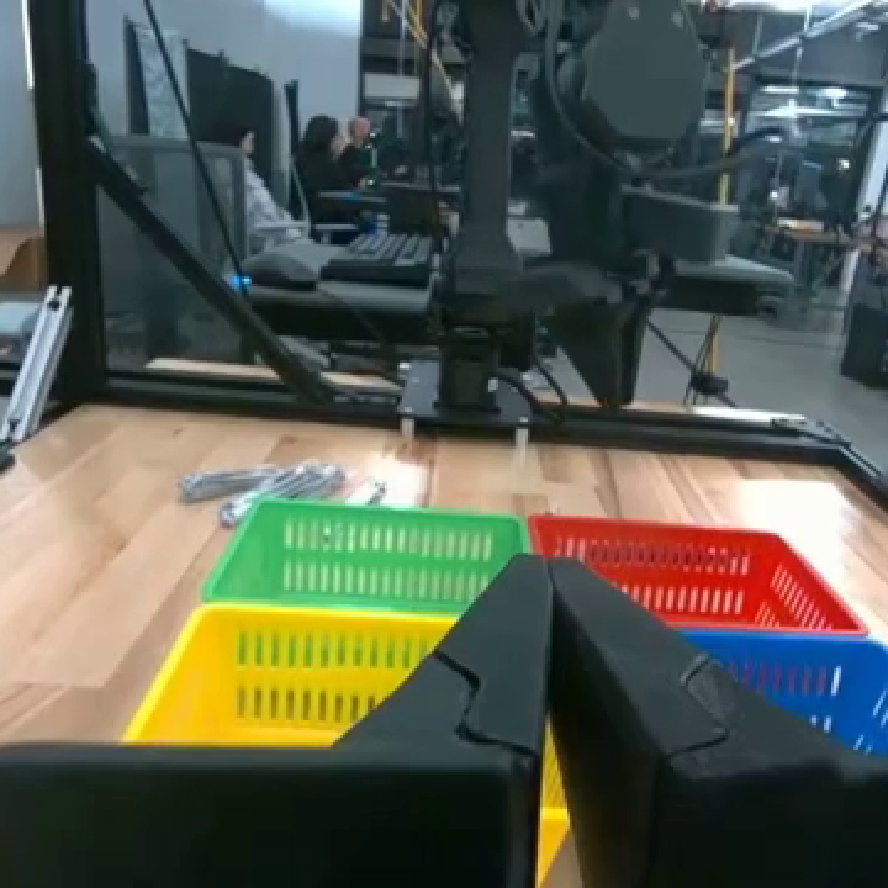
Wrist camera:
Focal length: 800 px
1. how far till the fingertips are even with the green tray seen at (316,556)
30.6cm.
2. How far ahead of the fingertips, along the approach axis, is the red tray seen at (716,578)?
31.8cm.
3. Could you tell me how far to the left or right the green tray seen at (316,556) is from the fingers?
Left 10.4cm.
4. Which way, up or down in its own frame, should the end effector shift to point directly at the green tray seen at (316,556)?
Down.
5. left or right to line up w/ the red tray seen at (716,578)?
Right.
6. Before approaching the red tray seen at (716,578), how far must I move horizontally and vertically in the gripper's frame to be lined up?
Right 12.7cm and down 18.0cm.
